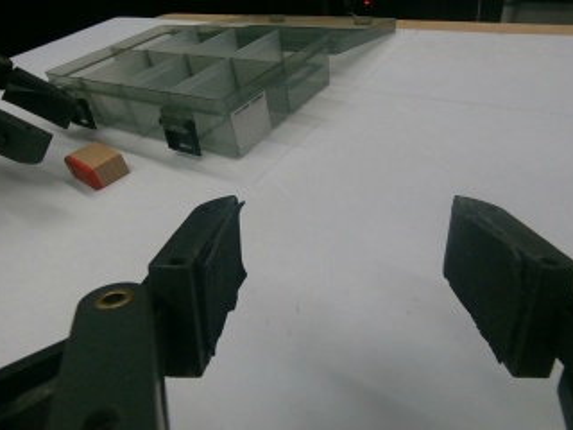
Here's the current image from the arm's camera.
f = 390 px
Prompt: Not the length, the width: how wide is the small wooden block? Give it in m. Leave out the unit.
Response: 0.033

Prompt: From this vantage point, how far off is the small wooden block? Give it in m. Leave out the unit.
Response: 0.238

